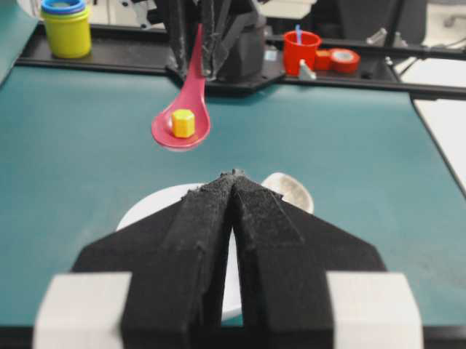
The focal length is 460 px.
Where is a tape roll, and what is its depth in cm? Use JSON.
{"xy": [344, 60], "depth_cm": 81.2}
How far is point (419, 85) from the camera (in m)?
0.792
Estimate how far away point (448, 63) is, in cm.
90.8
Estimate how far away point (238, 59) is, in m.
0.698
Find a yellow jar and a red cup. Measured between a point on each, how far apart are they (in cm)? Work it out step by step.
Yellow jar: pixel (66, 30), depth ≈ 73.2 cm
Red cup: pixel (302, 51), depth ≈ 79.2 cm
Difference in the image plane ≈ 38.4 cm
Depth difference = 79.2 - 73.2 = 6.0 cm
Total distance = √(difference in the image plane² + depth difference²) = √(38.4² + 6.0²) = 38.9 cm
